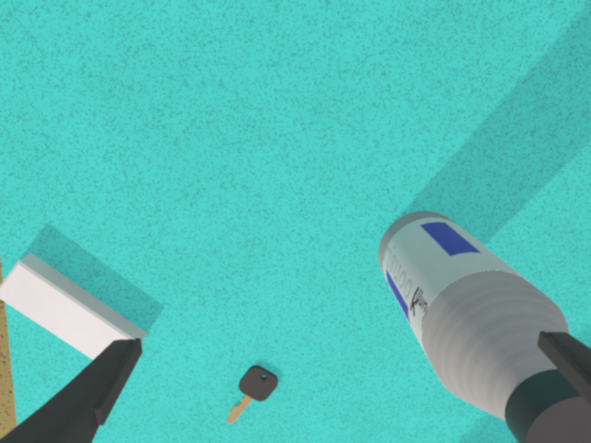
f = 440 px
Which one's nearer, the bottle near (482, 327) or the block near (64, 308)?
The bottle
the camera and pixel (569, 230) more than 5.6 inches apart?
Yep
Estimate the real-world distance between the key near (254, 389) and the bottle near (482, 327). Use inches. No need to be exact.
Approx. 7 inches
What is the distance between pixel (465, 441) and the block near (64, 308), measured point to point in inches? No need to be exact.
Approx. 12 inches
